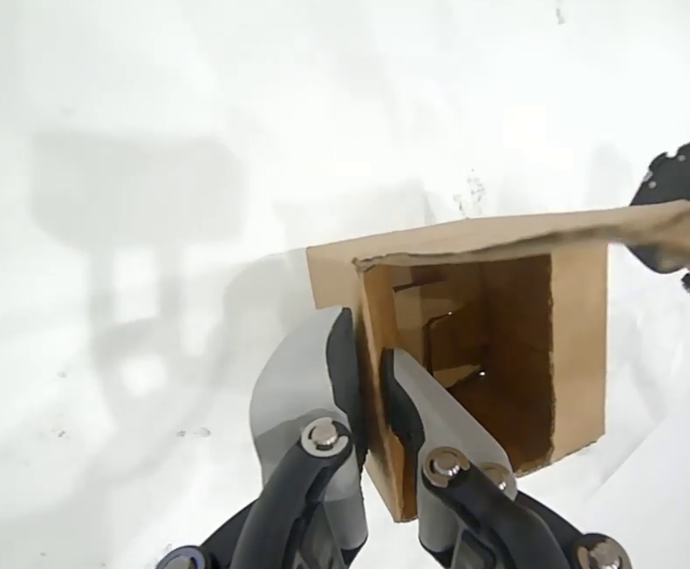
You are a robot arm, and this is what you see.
Q1. camera-to-point (194, 7) minus camera-to-point (12, 238)? Answer in a sentence.
A1. Along the optical axis, point (194, 7) is offset behind point (12, 238) by 0.9 in.

Q2. camera-to-point (158, 283) minus camera-to-point (587, 422)? Answer in a sentence.
A2. Along the optical axis, point (158, 283) is offset behind point (587, 422) by 1.7 in.

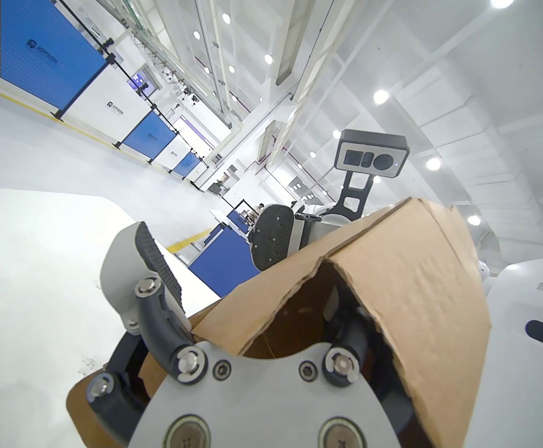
Q3. camera-to-point (186, 56) minus camera-to-point (326, 60)? Answer in a sentence.
A3. Along the optical axis, point (186, 56) is offset behind point (326, 60) by 76.9 in.

Q4. camera-to-point (173, 21) minus camera-to-point (460, 91)? Answer in a sentence.
A4. Along the optical axis, point (173, 21) is offset behind point (460, 91) by 94.9 in.

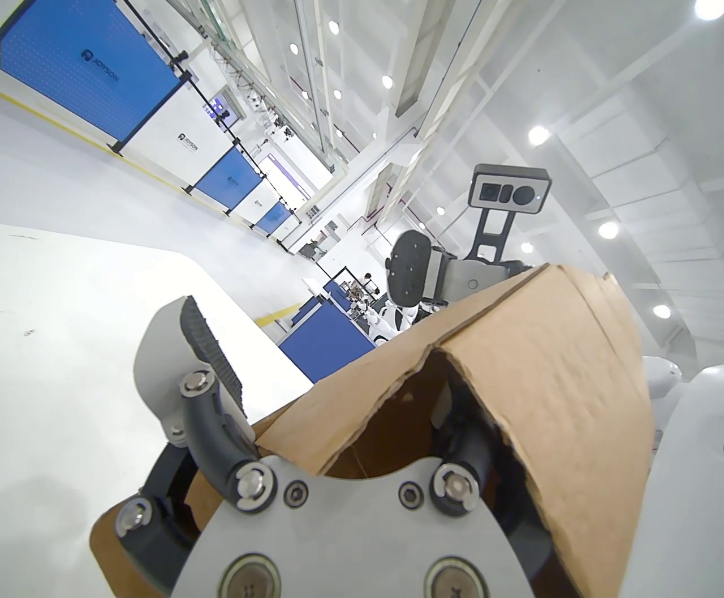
Q5. camera-to-point (309, 146) minus camera-to-point (270, 325)? Answer in a sentence.
A5. Along the optical axis, point (309, 146) is offset behind point (270, 325) by 127.2 in.

